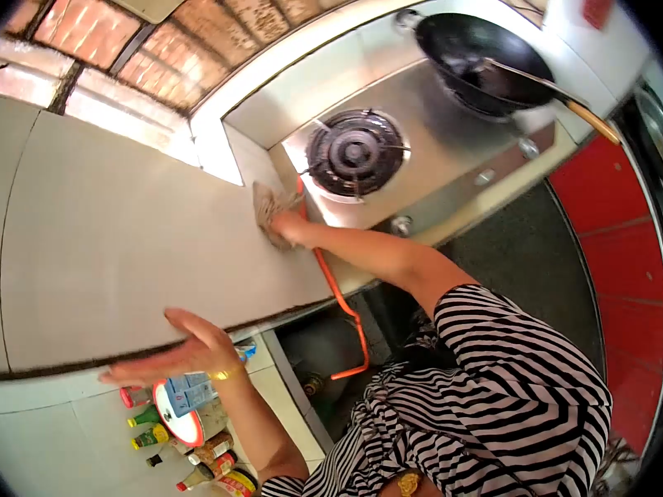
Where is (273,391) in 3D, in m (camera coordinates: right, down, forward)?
(-0.133, 0.334, 0.514)

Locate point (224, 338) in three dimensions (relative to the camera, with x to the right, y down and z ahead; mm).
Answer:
(-115, 98, 245)

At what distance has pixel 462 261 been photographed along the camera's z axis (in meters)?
1.152

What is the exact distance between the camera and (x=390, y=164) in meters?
0.545

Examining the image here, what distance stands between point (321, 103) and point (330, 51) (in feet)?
0.600

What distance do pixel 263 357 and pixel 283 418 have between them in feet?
0.529

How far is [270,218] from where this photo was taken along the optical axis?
1.582 ft

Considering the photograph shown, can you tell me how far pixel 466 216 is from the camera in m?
0.625

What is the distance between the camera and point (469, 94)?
44.0cm

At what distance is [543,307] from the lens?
1064 mm

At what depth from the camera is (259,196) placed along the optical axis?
527 millimetres

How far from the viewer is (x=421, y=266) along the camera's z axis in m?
0.298

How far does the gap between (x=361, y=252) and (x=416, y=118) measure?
22.40 inches

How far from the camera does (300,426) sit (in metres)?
0.492

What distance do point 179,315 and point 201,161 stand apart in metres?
0.497

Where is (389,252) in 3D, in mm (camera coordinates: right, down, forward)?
(77, 6, 333)
